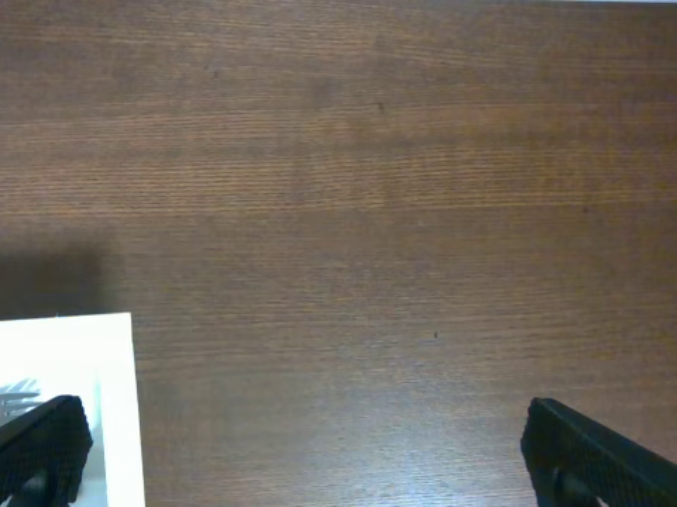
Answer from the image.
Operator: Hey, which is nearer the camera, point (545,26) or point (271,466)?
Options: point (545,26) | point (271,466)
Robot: point (271,466)
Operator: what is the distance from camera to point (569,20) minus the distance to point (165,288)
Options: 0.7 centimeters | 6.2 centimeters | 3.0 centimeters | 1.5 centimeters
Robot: 6.2 centimeters
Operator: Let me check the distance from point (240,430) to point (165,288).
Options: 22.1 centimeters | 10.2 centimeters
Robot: 10.2 centimeters
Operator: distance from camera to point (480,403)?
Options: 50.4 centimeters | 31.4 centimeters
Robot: 31.4 centimeters
